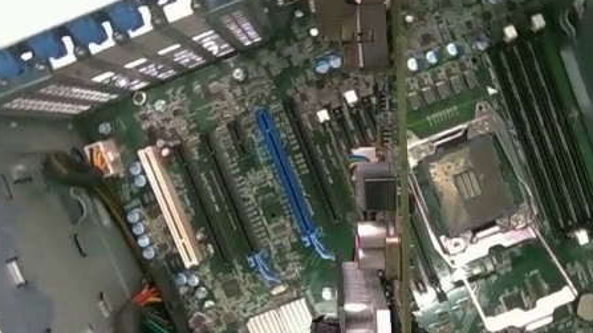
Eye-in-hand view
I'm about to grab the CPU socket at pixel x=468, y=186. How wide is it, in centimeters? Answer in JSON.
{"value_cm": 7.7}
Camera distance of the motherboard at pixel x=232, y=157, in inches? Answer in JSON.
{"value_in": 14.3}
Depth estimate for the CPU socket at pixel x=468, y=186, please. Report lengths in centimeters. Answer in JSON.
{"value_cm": 36.5}
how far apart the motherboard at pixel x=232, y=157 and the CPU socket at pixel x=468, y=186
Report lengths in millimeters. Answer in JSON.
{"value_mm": 166}
